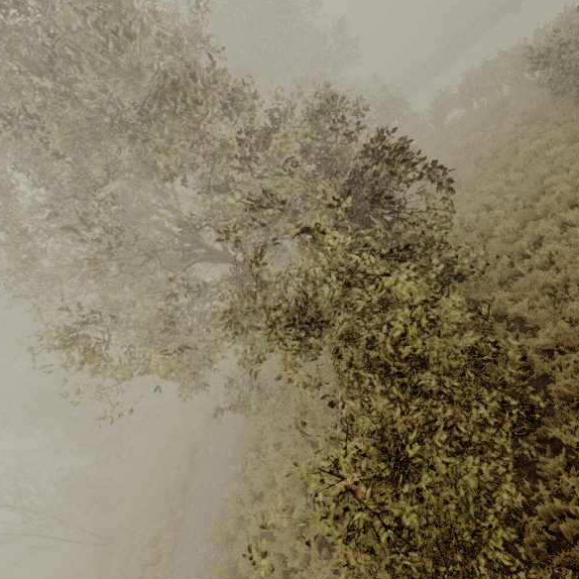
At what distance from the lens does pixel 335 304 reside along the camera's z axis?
204 inches

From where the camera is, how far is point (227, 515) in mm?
10415

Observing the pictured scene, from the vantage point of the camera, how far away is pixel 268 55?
1624 centimetres

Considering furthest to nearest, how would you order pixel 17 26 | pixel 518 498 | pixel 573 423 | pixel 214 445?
pixel 214 445 > pixel 573 423 > pixel 17 26 > pixel 518 498

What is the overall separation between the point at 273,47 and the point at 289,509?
2153 cm

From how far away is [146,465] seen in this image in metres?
17.3

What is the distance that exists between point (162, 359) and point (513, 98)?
60.7 feet

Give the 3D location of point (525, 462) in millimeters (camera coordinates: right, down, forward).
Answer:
(4251, 3114, 5665)

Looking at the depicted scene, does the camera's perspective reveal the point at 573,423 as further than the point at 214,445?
No

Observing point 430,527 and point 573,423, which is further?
point 573,423

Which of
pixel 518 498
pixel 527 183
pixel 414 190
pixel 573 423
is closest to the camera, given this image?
pixel 518 498

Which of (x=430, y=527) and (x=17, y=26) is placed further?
(x=17, y=26)

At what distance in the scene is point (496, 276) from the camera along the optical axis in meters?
8.44

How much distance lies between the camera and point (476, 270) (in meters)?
6.87

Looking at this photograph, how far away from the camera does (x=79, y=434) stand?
17.6 m

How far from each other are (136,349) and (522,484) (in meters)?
7.61

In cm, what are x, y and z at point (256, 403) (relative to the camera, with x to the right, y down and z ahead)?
(-100, 343, 957)

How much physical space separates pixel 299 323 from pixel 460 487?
8.97 feet

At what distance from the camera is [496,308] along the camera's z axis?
7.86 metres

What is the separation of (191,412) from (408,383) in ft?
52.8

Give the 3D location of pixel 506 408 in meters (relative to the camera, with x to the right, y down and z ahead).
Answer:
(3.33, 1.84, 4.85)

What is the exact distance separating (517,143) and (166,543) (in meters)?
19.4

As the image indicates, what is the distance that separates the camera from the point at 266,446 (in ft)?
36.6
